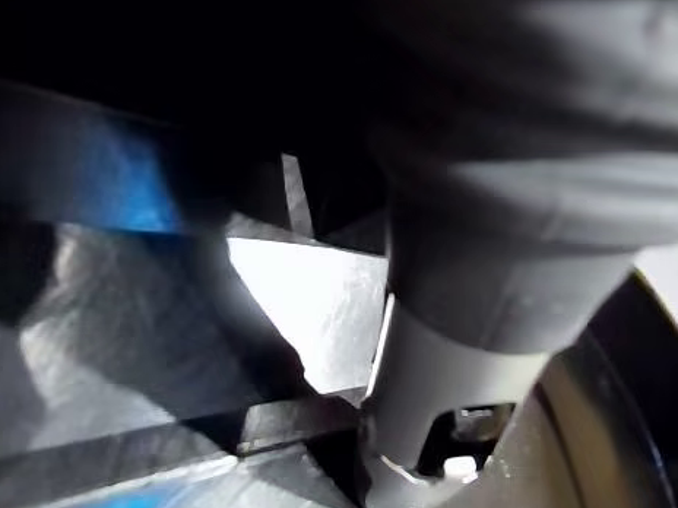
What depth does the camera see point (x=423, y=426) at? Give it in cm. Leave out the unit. 6.6
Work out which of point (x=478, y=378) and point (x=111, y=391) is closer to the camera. point (x=478, y=378)
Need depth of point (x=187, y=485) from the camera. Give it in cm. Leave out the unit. 8.0
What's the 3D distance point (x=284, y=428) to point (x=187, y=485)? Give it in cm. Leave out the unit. 2.2
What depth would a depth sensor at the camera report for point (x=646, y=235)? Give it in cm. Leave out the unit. 4.7
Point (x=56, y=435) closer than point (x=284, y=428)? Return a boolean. true
